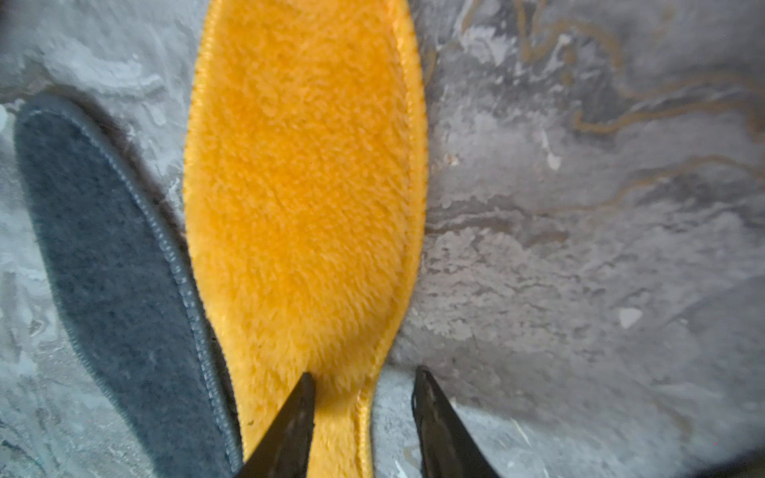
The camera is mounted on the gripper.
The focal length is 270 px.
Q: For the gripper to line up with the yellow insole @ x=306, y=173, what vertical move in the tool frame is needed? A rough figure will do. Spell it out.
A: seven centimetres up
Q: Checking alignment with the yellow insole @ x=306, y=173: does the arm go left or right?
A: left
